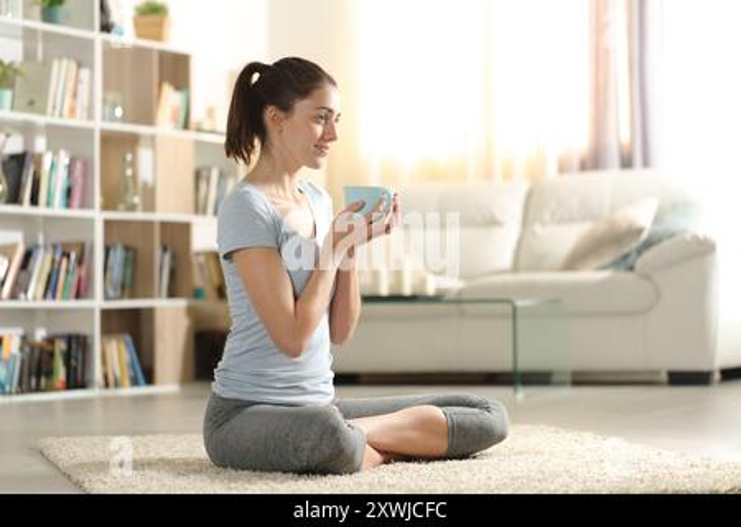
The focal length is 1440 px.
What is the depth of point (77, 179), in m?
5.629
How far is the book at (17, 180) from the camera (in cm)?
543.0
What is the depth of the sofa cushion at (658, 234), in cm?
590.2
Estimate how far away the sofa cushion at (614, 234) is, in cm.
583.2
